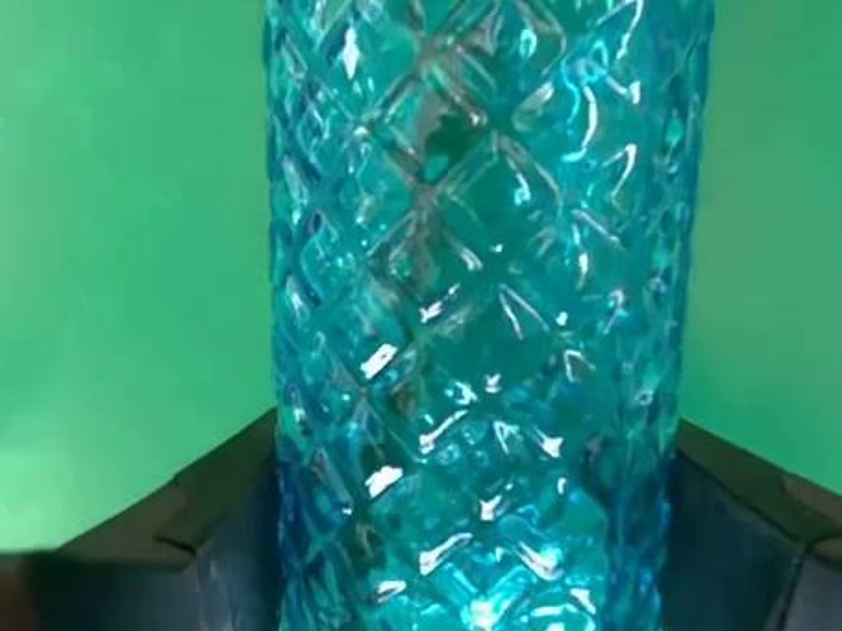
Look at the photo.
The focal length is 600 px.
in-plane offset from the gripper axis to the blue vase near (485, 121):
right by 0.0 cm / up by 5.4 cm
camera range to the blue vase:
6.4 cm
